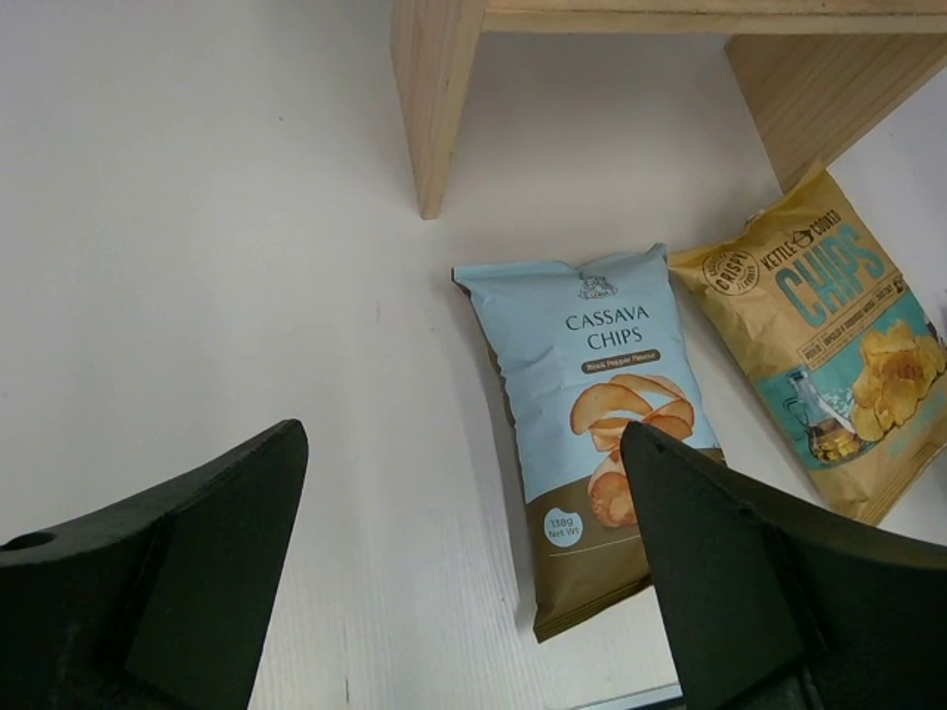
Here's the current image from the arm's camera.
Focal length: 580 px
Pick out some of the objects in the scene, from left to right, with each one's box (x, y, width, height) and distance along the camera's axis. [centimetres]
wooden shelf: [392, 0, 555, 219]; 54.6 cm
blue cassava chips bag: [454, 246, 265, 394]; 41.1 cm
yellow kettle chips bag: [672, 169, 275, 355]; 46.1 cm

